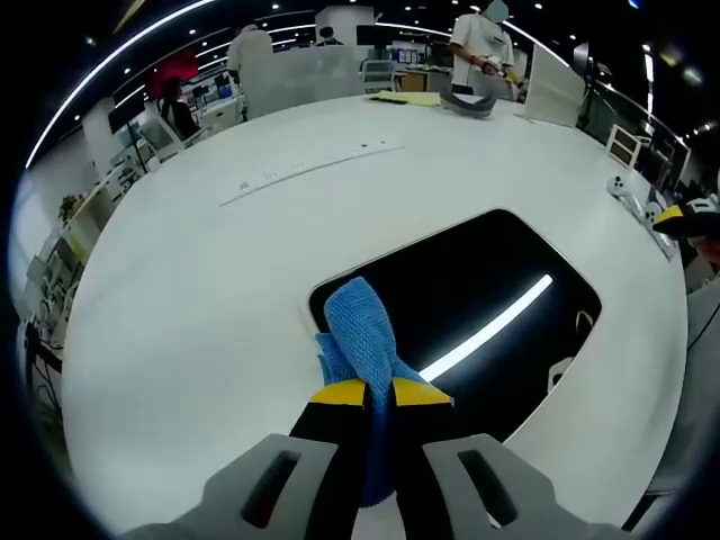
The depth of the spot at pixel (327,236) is 8.3 inches.
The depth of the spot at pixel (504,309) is 6.0 inches.
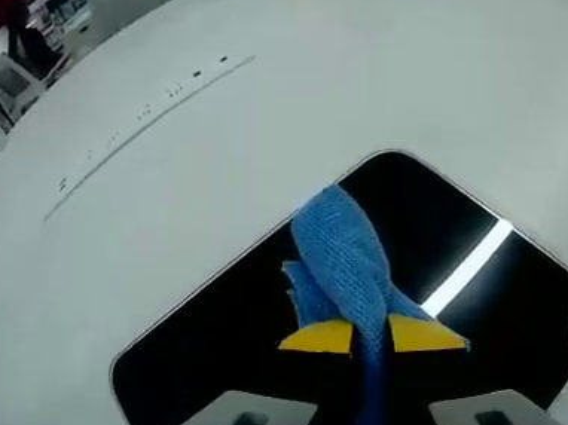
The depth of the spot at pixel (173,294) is 6.8 inches.
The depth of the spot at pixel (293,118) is 8.7 inches.
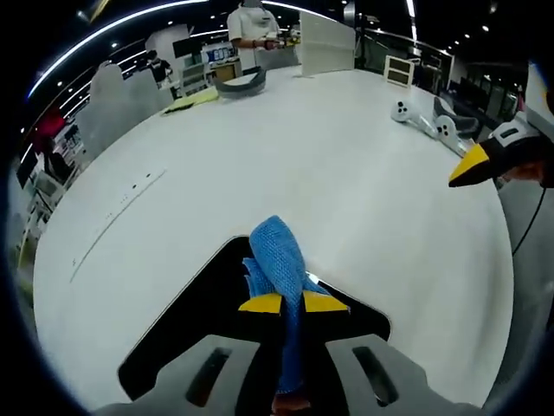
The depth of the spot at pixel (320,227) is 6.7 inches.
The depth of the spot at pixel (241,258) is 5.8 inches.
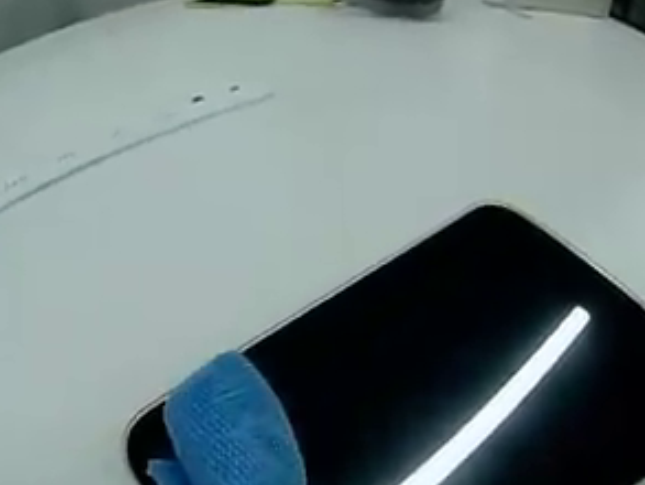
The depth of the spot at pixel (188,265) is 8.2 inches.
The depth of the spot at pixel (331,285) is 7.9 inches.
